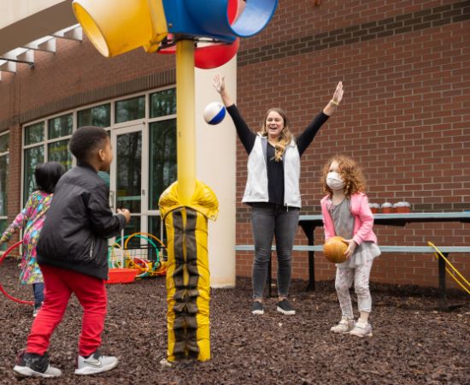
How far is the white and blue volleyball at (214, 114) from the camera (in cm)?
464.8
